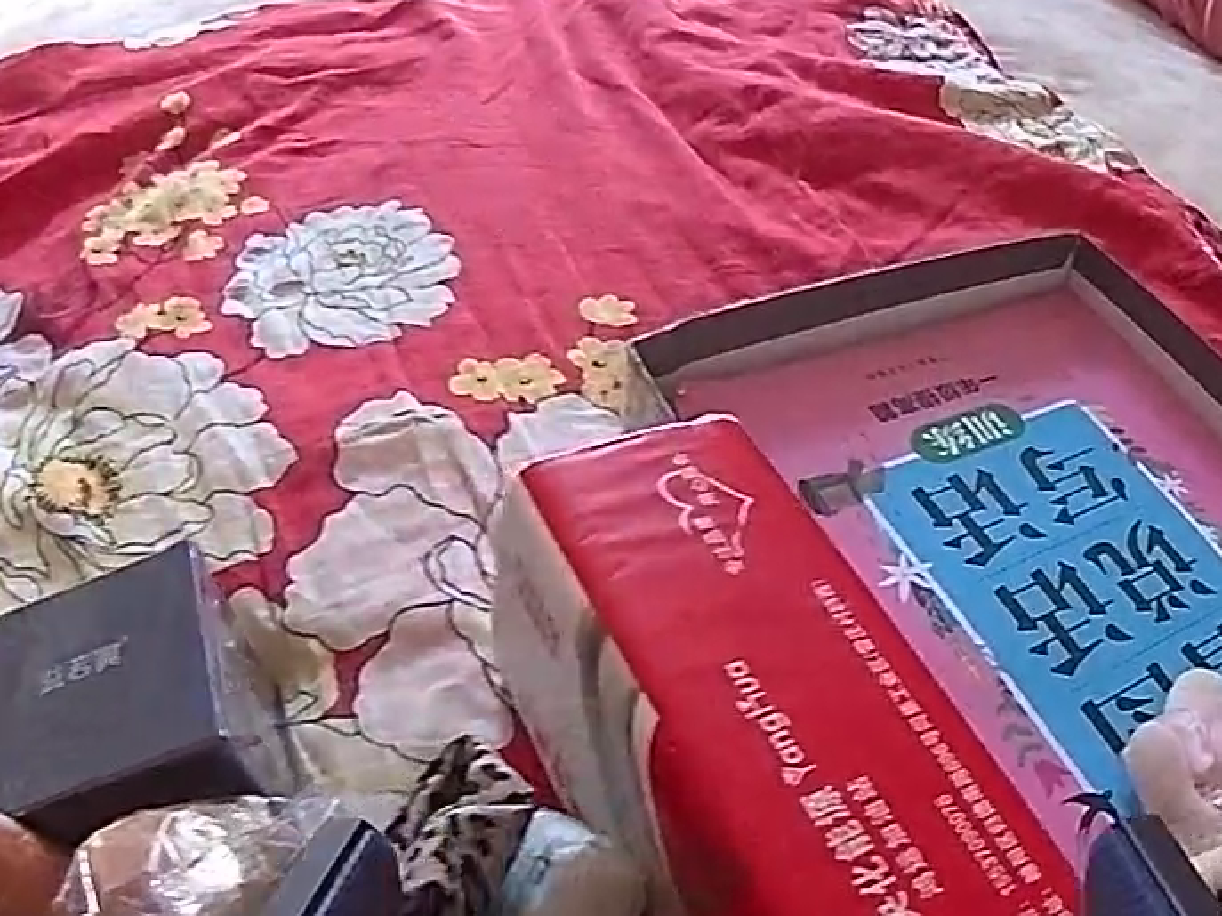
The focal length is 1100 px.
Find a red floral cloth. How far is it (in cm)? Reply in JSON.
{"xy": [408, 153], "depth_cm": 51.4}
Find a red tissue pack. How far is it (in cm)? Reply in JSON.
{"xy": [852, 811], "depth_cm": 21.9}
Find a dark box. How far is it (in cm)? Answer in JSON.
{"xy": [114, 705], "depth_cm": 24.0}
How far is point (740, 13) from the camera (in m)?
0.64
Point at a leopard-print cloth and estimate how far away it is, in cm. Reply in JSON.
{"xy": [452, 847], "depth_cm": 20.8}
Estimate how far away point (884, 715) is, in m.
0.24
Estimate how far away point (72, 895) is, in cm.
19.1
